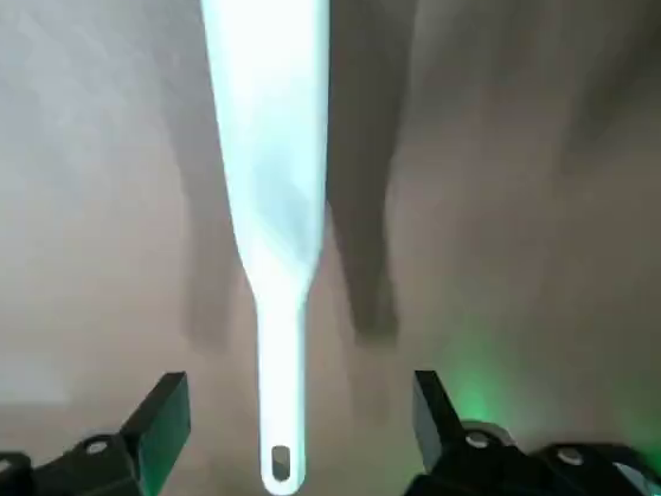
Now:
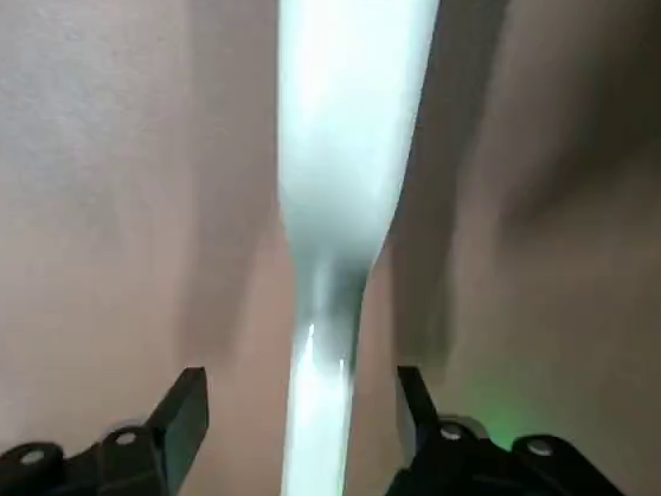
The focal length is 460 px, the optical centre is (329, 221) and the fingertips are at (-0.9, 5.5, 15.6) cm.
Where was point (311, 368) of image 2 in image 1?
[270, 370]
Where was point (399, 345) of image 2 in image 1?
[357, 323]
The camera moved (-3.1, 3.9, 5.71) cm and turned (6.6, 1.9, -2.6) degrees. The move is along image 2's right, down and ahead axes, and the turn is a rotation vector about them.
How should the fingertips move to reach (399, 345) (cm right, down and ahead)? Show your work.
In image 1: (357, 323)
Lens distortion: small
With the camera's turn undone = (357, 323) rotated by (-6.6, -1.9, 2.6) degrees = (336, 381)
Shift in x = 336 - 399 = -63 px
Pixels from centre = 336 - 329 = 7 px
Depth = (focal length × move right - pixels from centre × move ahead) / shift = (460 × (-3.1) - 7 × 5.71) / (-63) = (-1426 - 39.97) / (-63) = -1465.97 / (-63) = 23.3 cm
Right of the camera = (x - centre x) × depth / focal length = (399 - 329) × 23.3 / 460 = 3.5 cm
Down from the camera = (y - centre y) × depth / focal length = (345 - 221) × 23.3 / 460 = 6.3 cm
Offset = (right, down, depth) - fingertips = (3.5, 6.3, 23.3) - (-0.9, 5.5, 15.6) = (4.4, 0.8, 7.7) cm
Would closing now pinch that exact spot? no
